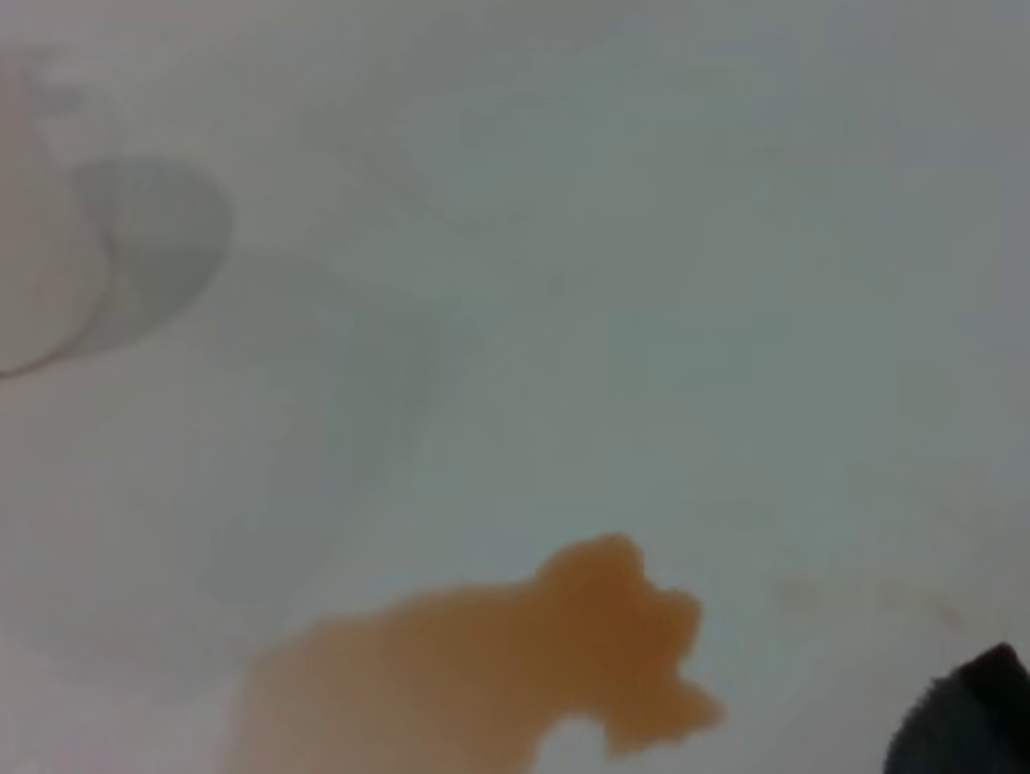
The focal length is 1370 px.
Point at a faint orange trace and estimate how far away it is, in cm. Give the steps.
Pixel: (398, 716)
Opposite edges: (224, 768), (697, 623)
Apparent size = √((697 − 224)² + (768 − 623)²) = 495 px
True size ≈ 9.6 cm
Depth = focal length × true size / apparent size = 1370 × 9.6 / 495 = 26.6 cm
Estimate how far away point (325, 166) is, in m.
0.36
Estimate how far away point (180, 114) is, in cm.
38.8
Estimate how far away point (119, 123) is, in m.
0.39
